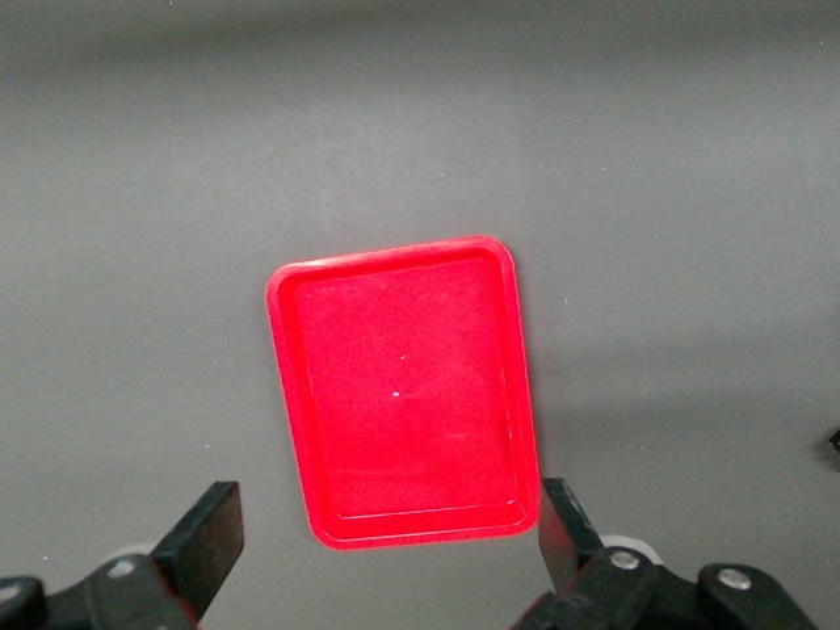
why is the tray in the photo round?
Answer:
it isn't, it's rectangular with rounded corners
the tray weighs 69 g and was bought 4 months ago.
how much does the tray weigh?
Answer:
69 g
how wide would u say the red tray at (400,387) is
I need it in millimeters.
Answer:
271 mm
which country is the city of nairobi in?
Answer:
kenya
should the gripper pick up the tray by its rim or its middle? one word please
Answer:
rim
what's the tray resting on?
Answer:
the tray is resting on a plain grey surface.
